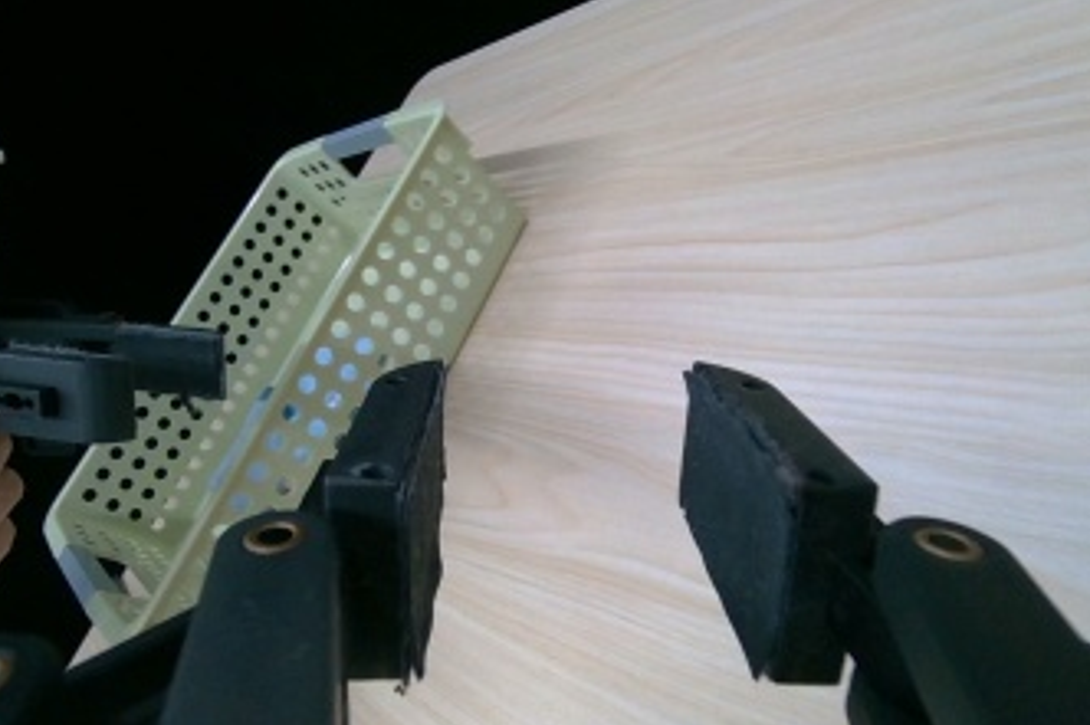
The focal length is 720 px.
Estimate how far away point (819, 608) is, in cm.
7.3
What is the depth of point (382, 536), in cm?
7.2
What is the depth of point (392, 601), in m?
0.074
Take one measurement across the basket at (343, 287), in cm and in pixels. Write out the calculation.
True size ≈ 31.2 cm
Opposite edges: (55, 555), (471, 158)
Size in pixels = sqrt((471 - 55)^2 + (555 - 158)^2) = 575 px
